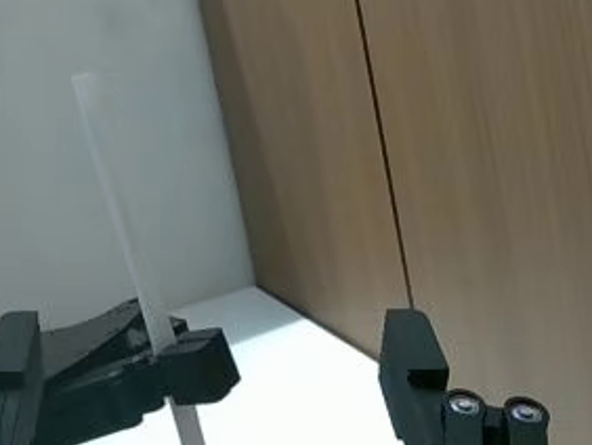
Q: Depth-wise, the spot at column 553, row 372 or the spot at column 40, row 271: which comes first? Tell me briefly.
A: That would be the spot at column 553, row 372.
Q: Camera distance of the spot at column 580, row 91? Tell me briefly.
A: That's 45.2 cm.
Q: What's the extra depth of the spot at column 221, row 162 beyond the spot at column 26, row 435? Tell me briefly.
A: About 82.1 cm.
